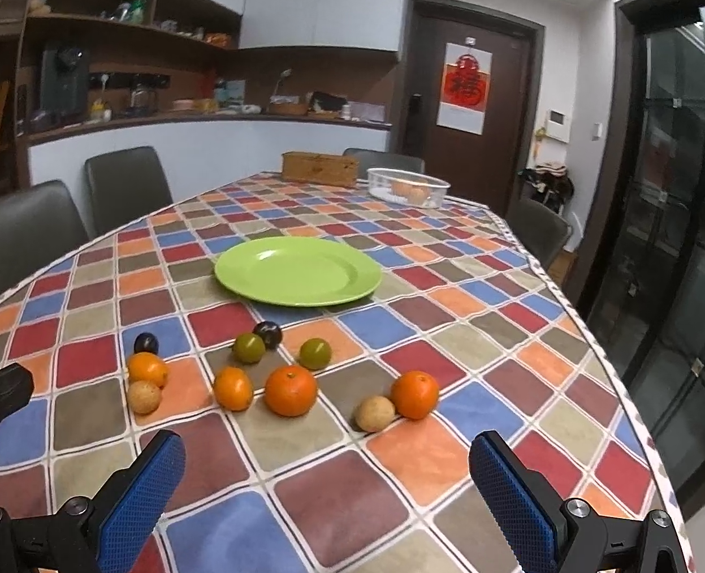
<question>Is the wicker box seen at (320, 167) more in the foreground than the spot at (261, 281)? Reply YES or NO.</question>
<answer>NO</answer>
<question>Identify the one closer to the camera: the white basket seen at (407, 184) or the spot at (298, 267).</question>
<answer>the spot at (298, 267)</answer>
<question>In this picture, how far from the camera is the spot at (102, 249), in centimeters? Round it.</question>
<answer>51 cm</answer>
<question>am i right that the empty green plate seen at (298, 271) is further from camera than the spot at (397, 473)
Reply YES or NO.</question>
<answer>YES</answer>
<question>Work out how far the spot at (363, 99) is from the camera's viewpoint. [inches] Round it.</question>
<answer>85 in</answer>
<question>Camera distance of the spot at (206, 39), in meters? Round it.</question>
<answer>1.71 m</answer>
